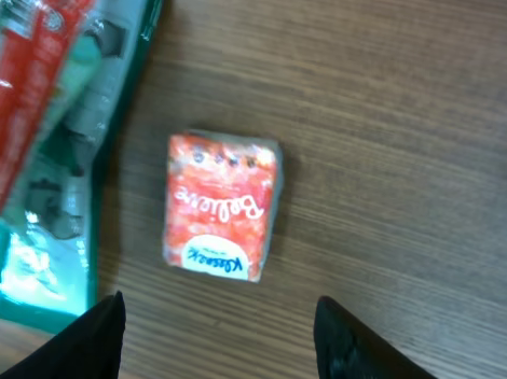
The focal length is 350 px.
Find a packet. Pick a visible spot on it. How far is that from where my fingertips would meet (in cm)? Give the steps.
Where the fingertips would meet: pixel (217, 312), depth ≈ 9.5 cm
Packet: pixel (225, 167), depth ≈ 16.7 cm
Forward = object depth − fingertip depth = 16.7 − 9.5 = 7.2 cm
Right of the fingertips ≈ 0.4 cm
Down from the fingertips ≈ -4.3 cm
Total distance = √(forward² + right² + down²) = √(7.2² + 0.4² + (-4.3)²) = 8.4 cm
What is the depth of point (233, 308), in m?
0.222
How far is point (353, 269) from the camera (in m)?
0.200
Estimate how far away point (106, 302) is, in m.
0.085
